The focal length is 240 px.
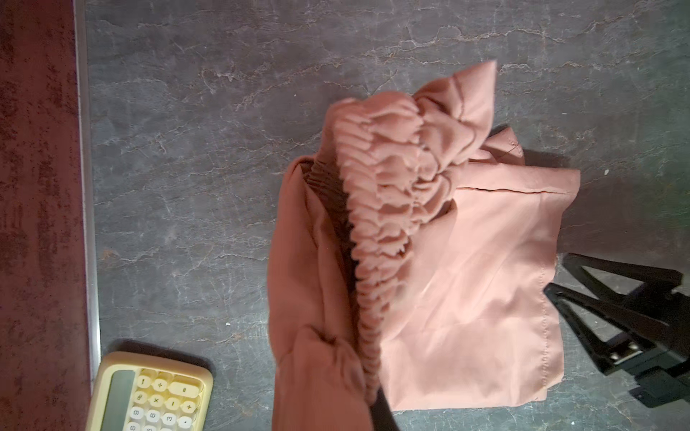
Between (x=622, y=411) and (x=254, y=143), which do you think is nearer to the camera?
(x=254, y=143)

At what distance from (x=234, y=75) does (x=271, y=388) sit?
1.232ft

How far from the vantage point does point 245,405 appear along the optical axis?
324mm

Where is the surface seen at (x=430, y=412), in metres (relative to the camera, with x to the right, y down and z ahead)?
(0.123, 0.261, 0.339)

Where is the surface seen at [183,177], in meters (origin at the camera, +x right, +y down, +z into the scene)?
(-0.192, -0.041, 0.294)

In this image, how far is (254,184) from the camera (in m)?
0.300

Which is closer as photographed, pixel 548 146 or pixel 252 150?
pixel 252 150

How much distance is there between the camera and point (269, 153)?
0.298m

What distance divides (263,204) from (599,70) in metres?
0.466

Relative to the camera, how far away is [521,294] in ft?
1.045

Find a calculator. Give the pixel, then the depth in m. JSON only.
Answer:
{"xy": [149, 392], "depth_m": 0.288}

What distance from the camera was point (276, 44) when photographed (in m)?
0.288

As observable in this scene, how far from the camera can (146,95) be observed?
0.283 metres

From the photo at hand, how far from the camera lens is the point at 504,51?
307mm

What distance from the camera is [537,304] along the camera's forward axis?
1.052 ft

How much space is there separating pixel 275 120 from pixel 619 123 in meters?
0.455

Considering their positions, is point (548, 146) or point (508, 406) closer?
point (548, 146)

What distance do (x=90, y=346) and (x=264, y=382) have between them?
0.224m
